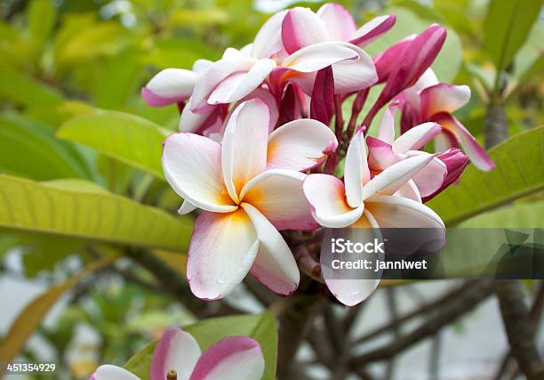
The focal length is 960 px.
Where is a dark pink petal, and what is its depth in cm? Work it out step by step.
Pixel: (465, 141)
Endpoints: (440, 113), (491, 169)
Size in the image = √((491 − 440)² + (169 − 113)²) = 76 px
Real size ≈ 3.3 cm
Distance = focal length × real size ÷ size in the image = 960 × 3.3 ÷ 76 = 41.7 cm
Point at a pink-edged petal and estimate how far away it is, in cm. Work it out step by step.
Pixel: (244, 145)
Endpoints: (233, 198), (255, 99)
Size in the image = √((255 − 233)² + (198 − 99)²) = 101 px
Real size ≈ 3.7 cm
Distance = focal length × real size ÷ size in the image = 960 × 3.7 ÷ 101 = 35.2 cm
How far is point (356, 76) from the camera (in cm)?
38.0
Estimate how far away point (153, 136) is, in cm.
49.3
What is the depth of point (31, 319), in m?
0.603
